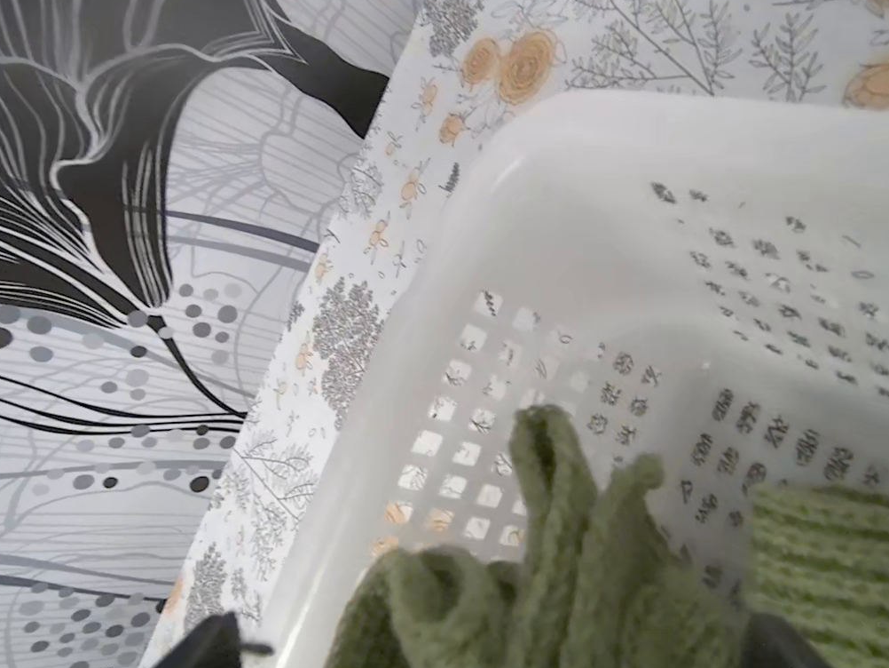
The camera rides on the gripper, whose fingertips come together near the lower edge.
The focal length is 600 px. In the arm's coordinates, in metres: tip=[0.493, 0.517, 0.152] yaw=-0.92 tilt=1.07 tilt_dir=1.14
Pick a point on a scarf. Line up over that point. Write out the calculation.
Scarf: at (570, 654)
Spot straight below the gripper: (761, 628)
Gap right in the image ≈ -0.012 m
Gap up in the image ≈ -0.004 m
Image right, in the arm's axes = (cos(yaw), sin(yaw)) = (cos(-0.92), sin(-0.92)) = (0.606, -0.796)
Image up, in the arm's axes = (-sin(yaw), cos(yaw)) = (0.796, 0.606)
Move = gap right × image right + gap up × image up = -0.012 × (0.606, -0.796) + (-0.004) × (0.796, 0.606) = (-0.010, 0.007) m
Target = tip + move = (0.493, 0.517) + (-0.010, 0.007) = (0.483, 0.524) m
Distance to move = √((-0.010)² + 0.007²) = 0.012 m
Lined up before the move (within 0.02 m)? 0.012 < 0.02, so yes
